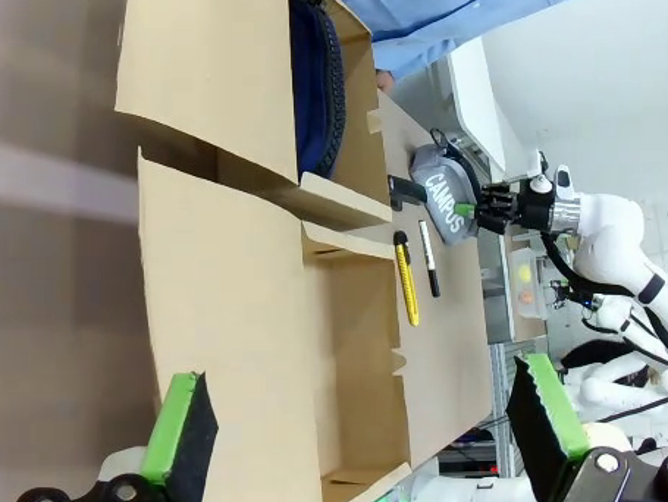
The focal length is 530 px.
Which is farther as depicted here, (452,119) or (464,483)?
(452,119)

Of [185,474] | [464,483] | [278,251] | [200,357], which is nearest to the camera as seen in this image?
[185,474]

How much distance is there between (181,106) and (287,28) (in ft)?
0.608

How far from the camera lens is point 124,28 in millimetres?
242

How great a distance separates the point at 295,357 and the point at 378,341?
0.195m

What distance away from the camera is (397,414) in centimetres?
52.6

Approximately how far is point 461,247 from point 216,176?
758 mm

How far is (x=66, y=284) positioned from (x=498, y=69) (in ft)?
9.408

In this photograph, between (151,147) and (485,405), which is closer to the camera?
(151,147)

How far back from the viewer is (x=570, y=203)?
0.889 m

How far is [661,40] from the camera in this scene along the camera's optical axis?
2.262 metres

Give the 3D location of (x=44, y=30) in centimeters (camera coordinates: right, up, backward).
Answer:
(-20.0, 15.1, -30.8)

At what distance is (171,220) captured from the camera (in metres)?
0.244

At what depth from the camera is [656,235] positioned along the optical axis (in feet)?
9.320

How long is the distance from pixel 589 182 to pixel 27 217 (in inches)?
134.66

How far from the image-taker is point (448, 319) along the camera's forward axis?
0.959 metres

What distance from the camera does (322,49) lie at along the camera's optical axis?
48.6 centimetres

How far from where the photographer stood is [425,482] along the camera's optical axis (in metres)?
1.054

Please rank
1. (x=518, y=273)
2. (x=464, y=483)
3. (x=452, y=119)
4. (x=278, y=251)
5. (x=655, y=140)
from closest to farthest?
1. (x=278, y=251)
2. (x=464, y=483)
3. (x=452, y=119)
4. (x=518, y=273)
5. (x=655, y=140)

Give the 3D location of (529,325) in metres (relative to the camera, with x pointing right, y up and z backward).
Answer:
(0.882, -0.338, -2.287)

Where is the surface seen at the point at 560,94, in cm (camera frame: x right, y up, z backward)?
(134.5, 92.5, -288.0)

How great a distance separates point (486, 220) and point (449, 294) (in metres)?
0.157

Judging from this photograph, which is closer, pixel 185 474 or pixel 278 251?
pixel 185 474
